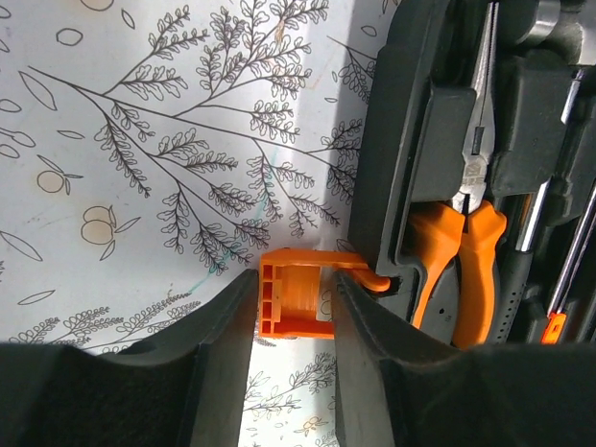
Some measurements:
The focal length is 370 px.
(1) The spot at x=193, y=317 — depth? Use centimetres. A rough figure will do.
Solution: Roughly 9cm.
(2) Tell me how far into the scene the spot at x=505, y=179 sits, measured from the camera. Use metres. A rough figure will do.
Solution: Roughly 0.14m.
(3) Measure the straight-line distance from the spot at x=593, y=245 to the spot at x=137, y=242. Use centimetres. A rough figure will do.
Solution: Roughly 22cm.
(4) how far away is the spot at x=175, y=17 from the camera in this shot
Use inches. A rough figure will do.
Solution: Roughly 4in.
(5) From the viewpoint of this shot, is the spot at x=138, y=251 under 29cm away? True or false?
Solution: True.
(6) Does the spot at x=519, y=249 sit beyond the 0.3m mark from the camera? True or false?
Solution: False.
